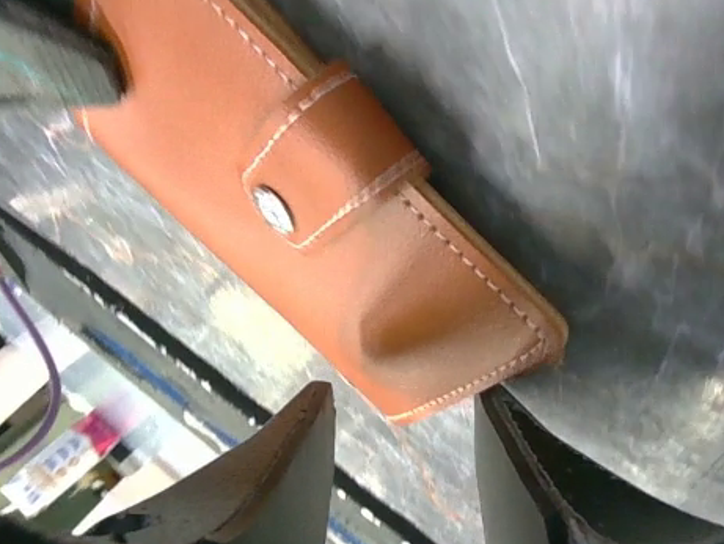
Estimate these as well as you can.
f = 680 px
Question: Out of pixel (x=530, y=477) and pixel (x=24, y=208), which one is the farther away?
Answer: pixel (x=24, y=208)

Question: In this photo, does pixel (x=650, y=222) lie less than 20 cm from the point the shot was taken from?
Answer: yes

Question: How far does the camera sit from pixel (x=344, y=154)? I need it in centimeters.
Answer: 10.9

